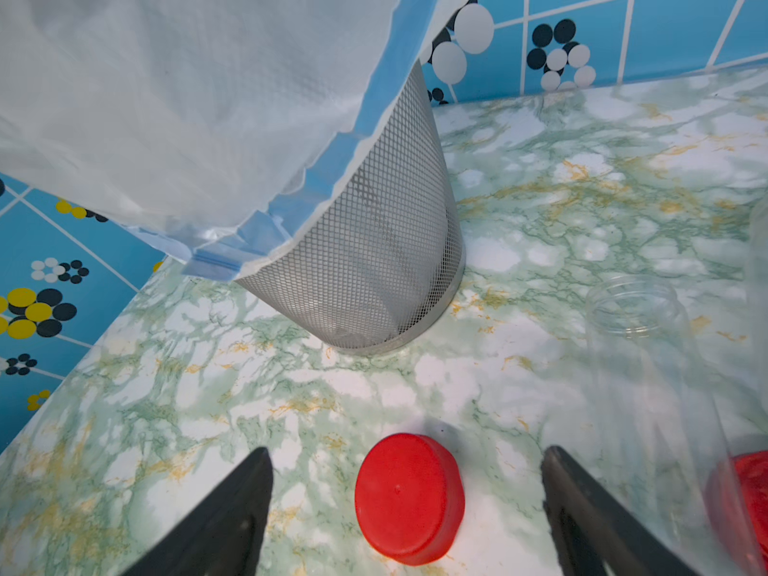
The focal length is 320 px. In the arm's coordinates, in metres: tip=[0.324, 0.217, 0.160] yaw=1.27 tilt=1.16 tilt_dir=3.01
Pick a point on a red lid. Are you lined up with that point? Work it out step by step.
Red lid: pixel (409, 498)
Going straight down, the gripper lands at: (482, 515)
Gap right in the image ≈ -0.040 m
Gap up in the image ≈ 0.007 m
Image right, in the arm's axes = (cos(yaw), sin(yaw)) = (cos(1.27), sin(1.27)) = (0.296, 0.955)
Image up, in the arm's axes = (-sin(yaw), cos(yaw)) = (-0.955, 0.296)
Move = gap right · image right + gap up · image up = -0.040 · (0.296, 0.955) + 0.007 · (-0.955, 0.296) = (-0.019, -0.036) m
New position = tip + move = (0.324, 0.217) + (-0.019, -0.036) = (0.305, 0.181) m
Distance to move = √((-0.019)² + (-0.036)²) = 0.041 m
Lined up (within 0.02 m)? 0.041 ≥ 0.02, so no
